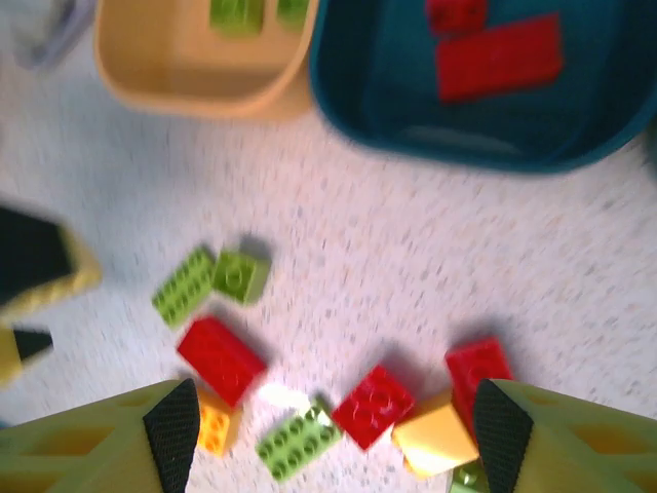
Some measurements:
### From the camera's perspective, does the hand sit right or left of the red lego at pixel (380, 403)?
Left

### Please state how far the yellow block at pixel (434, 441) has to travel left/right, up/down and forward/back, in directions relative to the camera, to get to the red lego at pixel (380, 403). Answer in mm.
Left 28 millimetres, then up 14 millimetres, then forward 21 millimetres

